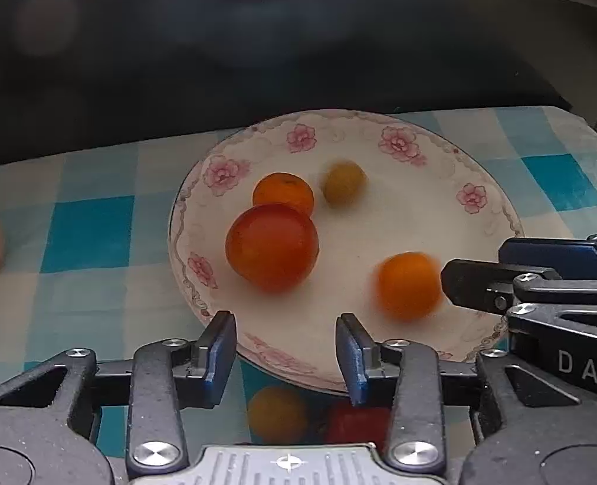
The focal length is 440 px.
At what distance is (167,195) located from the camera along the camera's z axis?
26.8 cm

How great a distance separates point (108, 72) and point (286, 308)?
0.185m

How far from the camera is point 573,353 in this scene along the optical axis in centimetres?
8.6

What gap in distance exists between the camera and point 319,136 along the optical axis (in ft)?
0.906

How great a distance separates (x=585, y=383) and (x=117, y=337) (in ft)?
0.655

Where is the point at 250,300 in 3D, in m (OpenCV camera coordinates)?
(-0.023, 0.028, 0.213)

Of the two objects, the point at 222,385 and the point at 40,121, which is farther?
the point at 40,121

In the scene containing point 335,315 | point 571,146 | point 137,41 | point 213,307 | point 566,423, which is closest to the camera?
point 566,423

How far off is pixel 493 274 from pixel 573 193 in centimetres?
20.1

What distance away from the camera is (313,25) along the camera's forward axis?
25.5 cm

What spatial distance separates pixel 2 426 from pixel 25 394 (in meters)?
0.020

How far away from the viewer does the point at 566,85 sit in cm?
33.6

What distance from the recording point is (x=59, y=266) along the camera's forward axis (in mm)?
229

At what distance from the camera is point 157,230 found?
0.251 meters

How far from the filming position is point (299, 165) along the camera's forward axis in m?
0.271

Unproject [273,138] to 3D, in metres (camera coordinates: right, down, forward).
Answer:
(-0.015, -0.064, 0.267)

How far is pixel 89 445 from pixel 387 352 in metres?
0.075

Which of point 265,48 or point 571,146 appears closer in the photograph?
point 265,48

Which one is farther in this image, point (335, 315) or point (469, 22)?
point (469, 22)

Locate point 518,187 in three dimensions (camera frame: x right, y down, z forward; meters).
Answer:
(0.158, -0.038, 0.287)

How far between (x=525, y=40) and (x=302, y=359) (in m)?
0.293

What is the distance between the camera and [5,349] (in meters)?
0.192

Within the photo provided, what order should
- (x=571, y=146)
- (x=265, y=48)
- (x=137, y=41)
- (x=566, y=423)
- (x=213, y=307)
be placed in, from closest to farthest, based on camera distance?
(x=566, y=423) → (x=213, y=307) → (x=137, y=41) → (x=265, y=48) → (x=571, y=146)
